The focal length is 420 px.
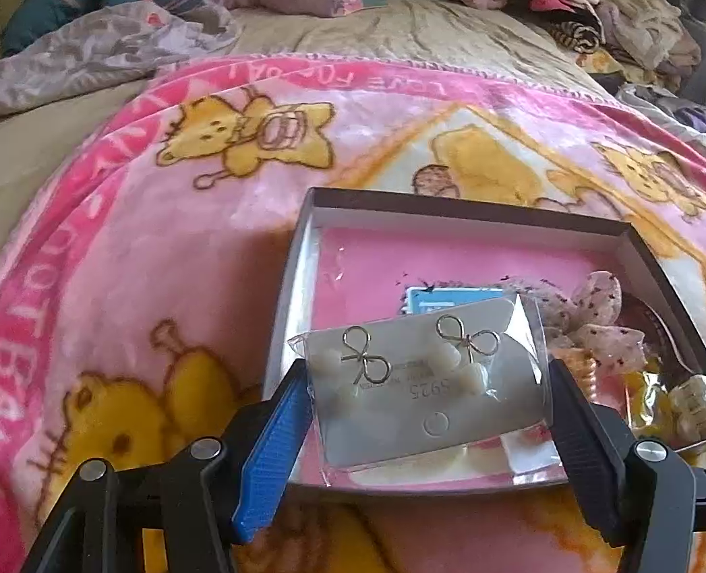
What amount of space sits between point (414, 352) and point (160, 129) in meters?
0.457

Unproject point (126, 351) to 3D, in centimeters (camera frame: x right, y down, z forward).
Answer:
(-15.3, 4.4, 24.7)

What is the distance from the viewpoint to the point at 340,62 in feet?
1.932

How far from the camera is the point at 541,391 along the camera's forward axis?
10.6 centimetres

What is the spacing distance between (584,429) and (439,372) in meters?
0.040

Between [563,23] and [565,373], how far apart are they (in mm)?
1664

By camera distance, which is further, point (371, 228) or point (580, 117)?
point (580, 117)

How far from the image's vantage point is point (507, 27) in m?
1.090

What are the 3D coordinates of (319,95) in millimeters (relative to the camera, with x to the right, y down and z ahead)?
(-53, -257, 524)

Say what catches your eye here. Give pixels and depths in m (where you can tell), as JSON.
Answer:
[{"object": "pink blanket", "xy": [90, 255], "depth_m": 0.298}, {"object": "box", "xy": [292, 309], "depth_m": 0.270}, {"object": "earring card", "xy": [421, 387], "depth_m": 0.105}, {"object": "spotted bow", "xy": [603, 316], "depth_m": 0.254}, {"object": "bed", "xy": [414, 26], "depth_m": 0.941}, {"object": "blue card", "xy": [441, 299]}]

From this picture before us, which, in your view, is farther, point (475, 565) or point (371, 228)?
point (371, 228)

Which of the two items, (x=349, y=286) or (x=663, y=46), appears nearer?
(x=349, y=286)

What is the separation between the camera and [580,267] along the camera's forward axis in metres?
0.332

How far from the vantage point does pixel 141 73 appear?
590 millimetres

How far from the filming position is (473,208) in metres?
0.333

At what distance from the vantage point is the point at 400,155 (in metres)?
0.431

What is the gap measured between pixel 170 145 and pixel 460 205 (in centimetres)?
32.4

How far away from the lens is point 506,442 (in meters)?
0.212
